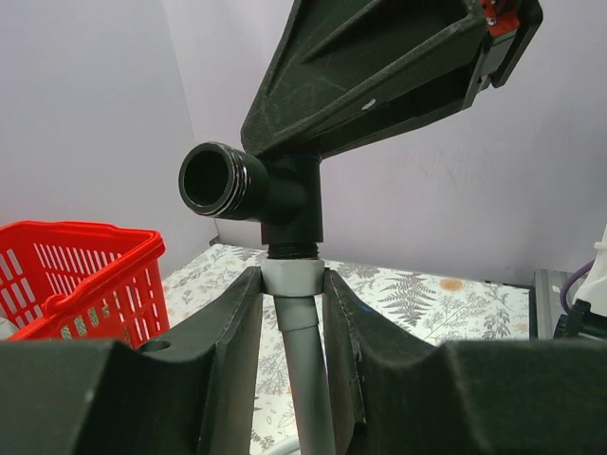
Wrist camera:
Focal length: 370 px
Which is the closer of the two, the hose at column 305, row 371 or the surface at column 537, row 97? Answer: The hose at column 305, row 371
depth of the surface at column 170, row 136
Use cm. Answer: 84.3 centimetres
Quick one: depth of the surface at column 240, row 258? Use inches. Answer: 34.7 inches
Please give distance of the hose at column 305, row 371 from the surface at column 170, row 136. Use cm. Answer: 81.1 centimetres
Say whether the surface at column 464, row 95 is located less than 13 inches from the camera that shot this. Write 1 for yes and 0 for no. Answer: 1
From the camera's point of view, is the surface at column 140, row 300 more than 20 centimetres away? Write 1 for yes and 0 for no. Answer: 1
